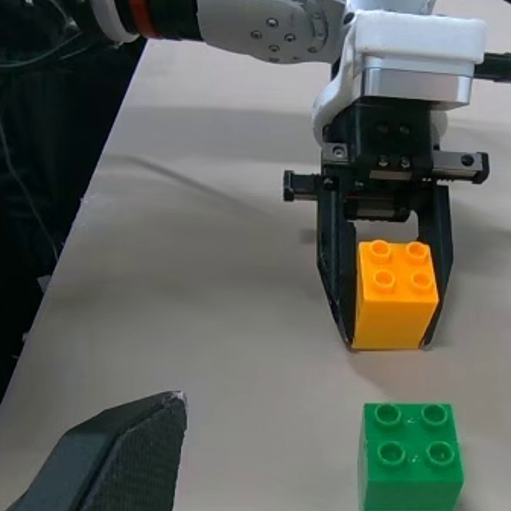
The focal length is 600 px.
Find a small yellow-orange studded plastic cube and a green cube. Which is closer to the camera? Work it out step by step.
Small yellow-orange studded plastic cube: pixel (397, 298), depth ~ 23.9 cm
Green cube: pixel (411, 469), depth ~ 18.5 cm
Depths: 18.5 < 23.9
Answer: green cube
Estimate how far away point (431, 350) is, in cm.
27.0
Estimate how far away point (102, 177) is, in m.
0.360
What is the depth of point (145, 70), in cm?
45.1
